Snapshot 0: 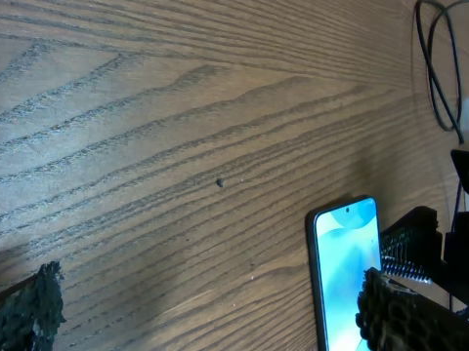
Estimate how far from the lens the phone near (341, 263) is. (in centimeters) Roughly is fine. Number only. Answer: 24
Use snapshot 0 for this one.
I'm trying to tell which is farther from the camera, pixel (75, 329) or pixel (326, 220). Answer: pixel (326, 220)
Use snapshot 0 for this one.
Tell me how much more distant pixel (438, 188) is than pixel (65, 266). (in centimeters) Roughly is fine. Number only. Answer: 34
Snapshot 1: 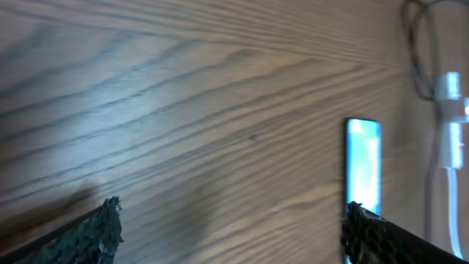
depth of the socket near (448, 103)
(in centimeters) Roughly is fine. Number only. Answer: 48
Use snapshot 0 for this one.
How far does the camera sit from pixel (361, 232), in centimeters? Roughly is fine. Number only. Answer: 26
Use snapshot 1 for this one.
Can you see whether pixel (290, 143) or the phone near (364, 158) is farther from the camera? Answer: phone near (364, 158)
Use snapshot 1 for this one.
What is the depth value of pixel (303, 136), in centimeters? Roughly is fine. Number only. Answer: 21
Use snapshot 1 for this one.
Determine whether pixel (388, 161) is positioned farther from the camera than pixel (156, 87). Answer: Yep.
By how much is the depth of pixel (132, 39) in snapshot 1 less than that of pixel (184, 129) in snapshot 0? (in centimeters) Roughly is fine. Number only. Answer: 4
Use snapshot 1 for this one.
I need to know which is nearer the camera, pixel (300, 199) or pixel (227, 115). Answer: pixel (227, 115)
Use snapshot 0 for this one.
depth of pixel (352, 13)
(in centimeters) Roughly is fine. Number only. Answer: 29
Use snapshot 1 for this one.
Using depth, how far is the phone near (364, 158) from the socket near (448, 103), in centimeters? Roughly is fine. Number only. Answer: 37
